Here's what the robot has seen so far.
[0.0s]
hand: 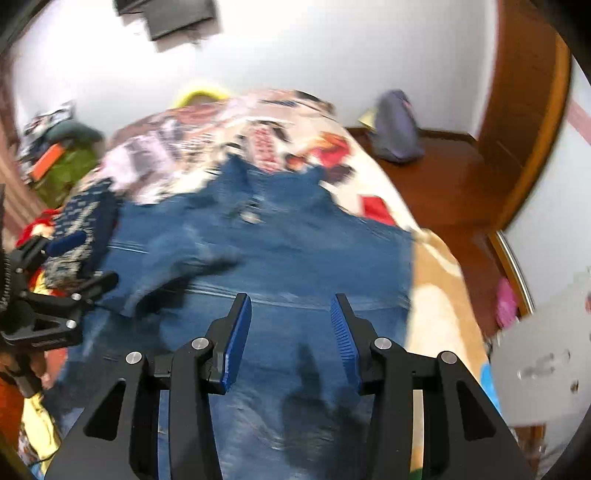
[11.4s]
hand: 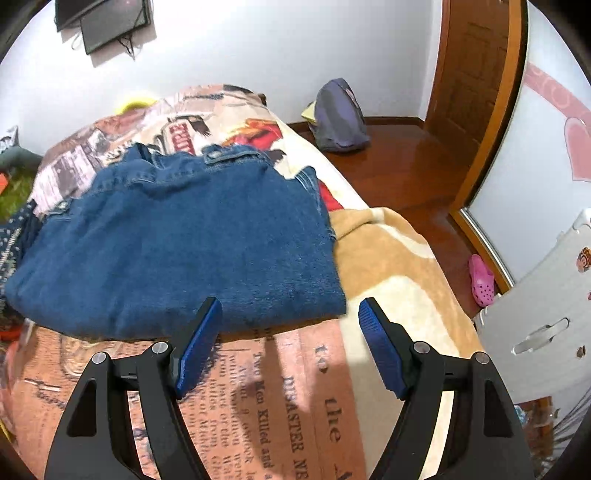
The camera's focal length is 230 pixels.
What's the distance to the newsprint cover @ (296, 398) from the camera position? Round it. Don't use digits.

Fourteen centimetres

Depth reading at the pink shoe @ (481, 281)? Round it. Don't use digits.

Sixty-four centimetres

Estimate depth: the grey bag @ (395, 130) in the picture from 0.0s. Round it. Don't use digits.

One hundred ten centimetres

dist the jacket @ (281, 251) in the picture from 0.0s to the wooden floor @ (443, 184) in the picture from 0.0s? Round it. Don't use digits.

One hundred twenty-four centimetres

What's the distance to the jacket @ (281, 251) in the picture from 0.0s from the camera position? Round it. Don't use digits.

Twenty-nine centimetres

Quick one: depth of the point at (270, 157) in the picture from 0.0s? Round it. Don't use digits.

Forty-seven centimetres

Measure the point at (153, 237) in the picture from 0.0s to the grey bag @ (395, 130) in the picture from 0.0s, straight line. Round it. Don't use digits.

One hundred thirty-three centimetres

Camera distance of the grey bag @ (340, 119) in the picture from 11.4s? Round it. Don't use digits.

One hundred twelve centimetres

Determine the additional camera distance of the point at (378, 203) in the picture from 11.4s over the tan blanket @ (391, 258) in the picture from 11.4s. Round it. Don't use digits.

Seventy-seven centimetres

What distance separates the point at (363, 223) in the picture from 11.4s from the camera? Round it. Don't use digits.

Twenty-four centimetres

